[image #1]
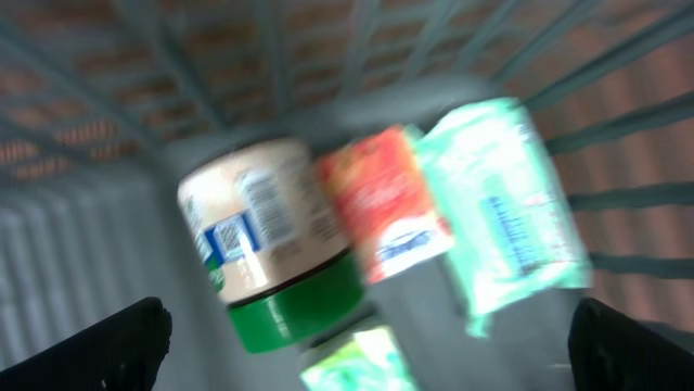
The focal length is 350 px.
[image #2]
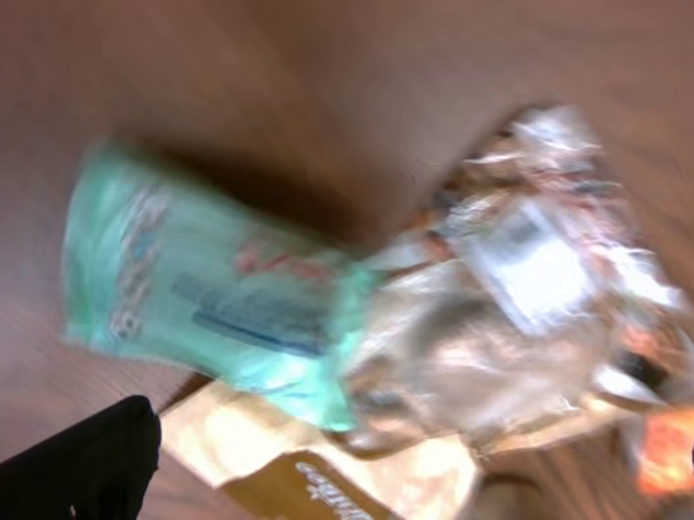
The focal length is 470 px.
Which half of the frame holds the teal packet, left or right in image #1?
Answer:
Right.
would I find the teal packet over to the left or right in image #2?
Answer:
Left.
